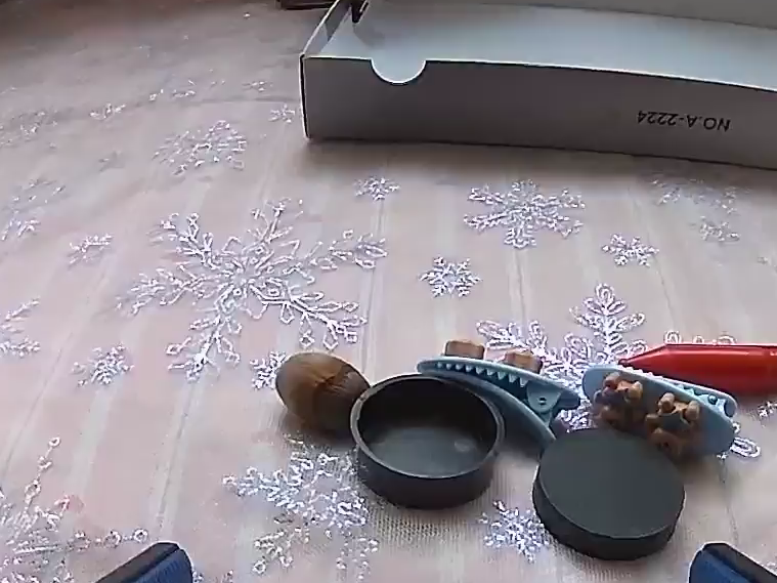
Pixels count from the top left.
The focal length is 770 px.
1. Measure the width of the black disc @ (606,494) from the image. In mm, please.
33 mm.
